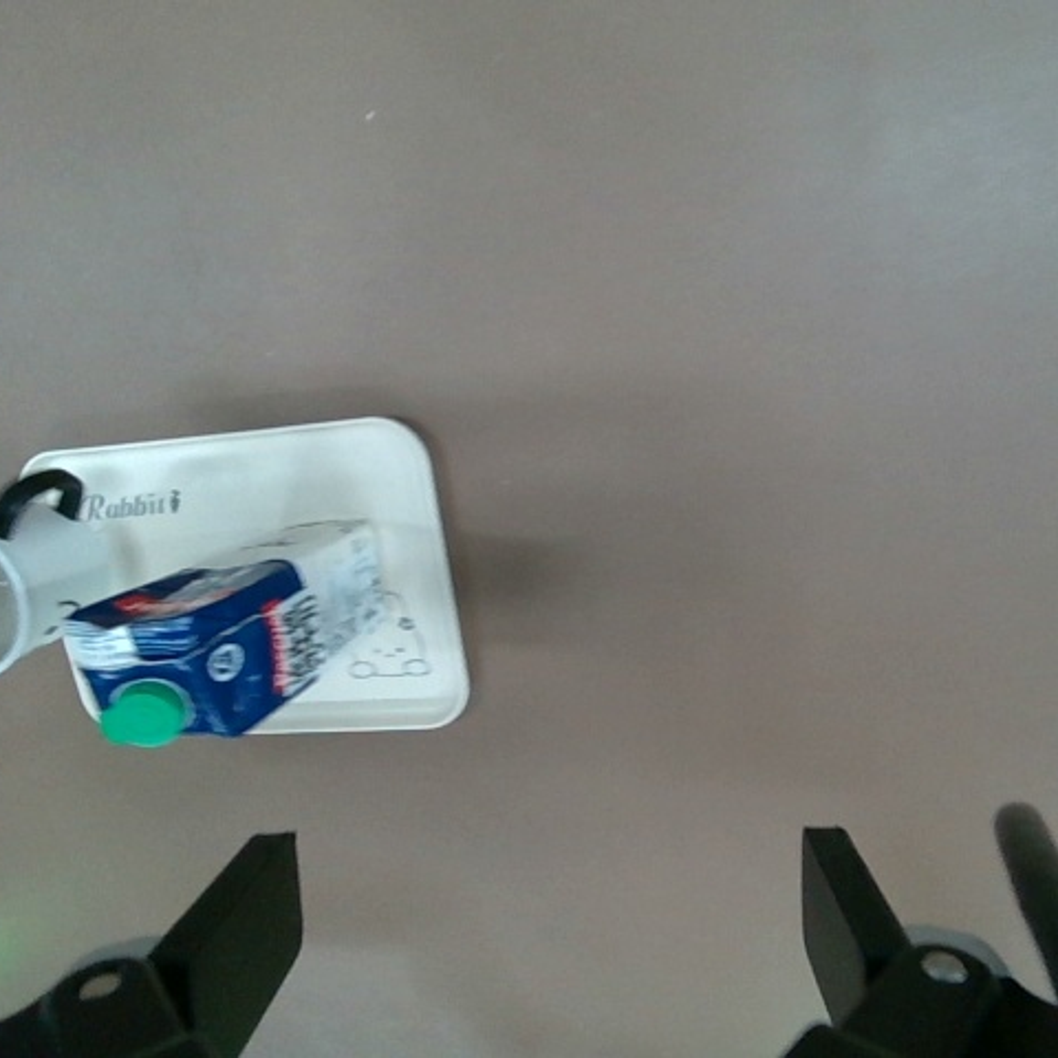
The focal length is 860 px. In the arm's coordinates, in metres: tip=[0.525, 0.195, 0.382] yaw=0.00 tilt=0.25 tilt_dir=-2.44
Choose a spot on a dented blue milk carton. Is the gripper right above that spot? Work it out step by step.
Dented blue milk carton: at (197, 651)
Going straight down, the gripper lands at: (701, 464)
Error right in the image ≈ -0.209 m
Error up in the image ≈ -0.051 m
Image right, in the arm's axes = (cos(yaw), sin(yaw)) = (cos(0.00), sin(0.00)) = (1.000, 0.000)
Image up, in the arm's axes = (-sin(yaw), cos(yaw)) = (0.000, 1.000)
Move = error right × image right + error up × image up = -0.209 × (1.000, 0.000) + (-0.051) × (0.000, 1.000) = (-0.209, -0.051) m
Target = tip + move = (0.525, 0.195) + (-0.209, -0.051) = (0.316, 0.144) m
Length of the move = √((-0.209)² + (-0.051)²) = 0.215 m
Lined up (within 0.02 m)? 0.215 ≥ 0.02, so no
